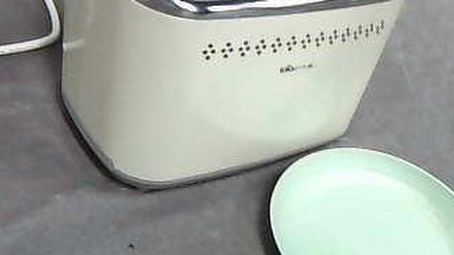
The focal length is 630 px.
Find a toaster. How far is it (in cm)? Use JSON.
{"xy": [201, 77], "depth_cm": 42.6}
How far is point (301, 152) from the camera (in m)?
0.58
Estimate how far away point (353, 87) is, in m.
0.55
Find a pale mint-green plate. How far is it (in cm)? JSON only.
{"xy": [373, 234], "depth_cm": 54.4}
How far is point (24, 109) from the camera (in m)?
0.53
